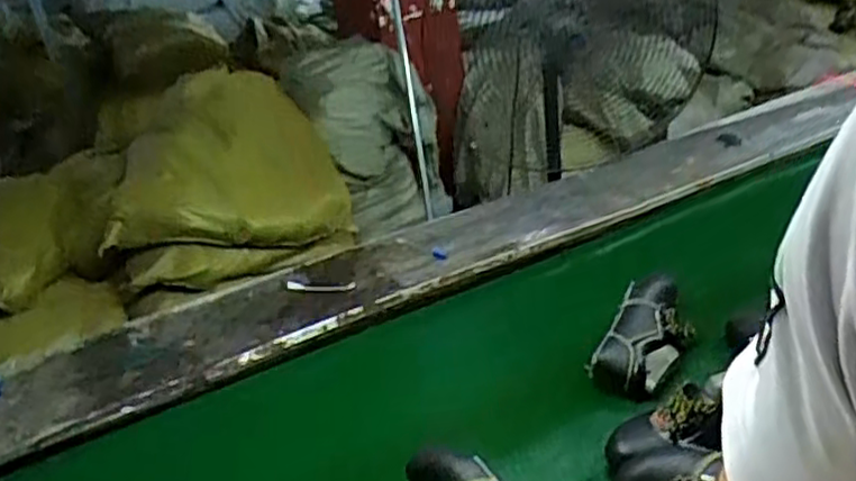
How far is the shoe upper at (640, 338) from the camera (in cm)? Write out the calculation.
Endpoints: (672, 278), (609, 394)
True size ≈ 21.5 cm
Size in pixels = √((672 − 609)² + (394 − 278)²) = 132 px
Focal length ≈ 780 px
Depth = focal length × true size / size in pixels = 780 × 21.5 / 132 = 127.0 cm
